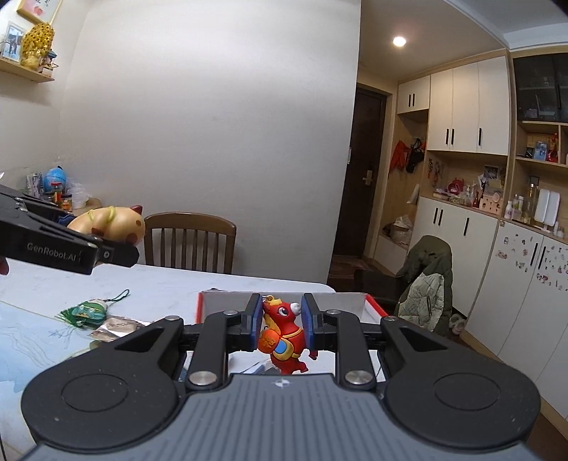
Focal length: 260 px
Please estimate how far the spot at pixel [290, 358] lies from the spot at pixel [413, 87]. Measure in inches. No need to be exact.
122
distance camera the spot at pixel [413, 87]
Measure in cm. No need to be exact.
229
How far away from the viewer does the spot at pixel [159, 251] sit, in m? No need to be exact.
1.20
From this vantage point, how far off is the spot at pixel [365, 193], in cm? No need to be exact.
306
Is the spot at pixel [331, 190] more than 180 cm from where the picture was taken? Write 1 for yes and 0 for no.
0
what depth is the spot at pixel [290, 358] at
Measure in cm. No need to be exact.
12
